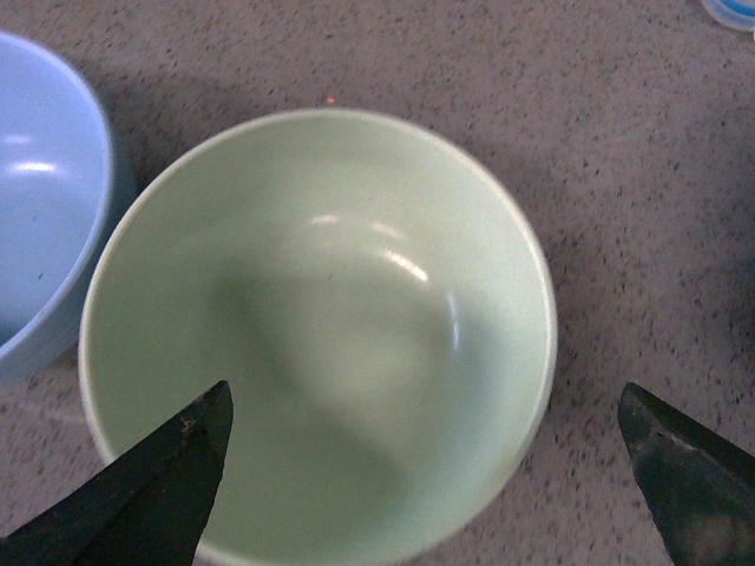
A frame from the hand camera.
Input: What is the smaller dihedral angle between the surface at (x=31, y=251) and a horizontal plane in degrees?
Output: about 1 degree
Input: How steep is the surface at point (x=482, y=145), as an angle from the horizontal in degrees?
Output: about 0 degrees
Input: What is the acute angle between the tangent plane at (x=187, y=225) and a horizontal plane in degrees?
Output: about 75 degrees
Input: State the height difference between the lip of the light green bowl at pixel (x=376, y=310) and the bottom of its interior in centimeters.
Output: about 5.8 cm
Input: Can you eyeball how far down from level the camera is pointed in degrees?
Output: about 73 degrees
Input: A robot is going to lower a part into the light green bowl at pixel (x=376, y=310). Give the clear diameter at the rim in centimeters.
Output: about 12.2 cm
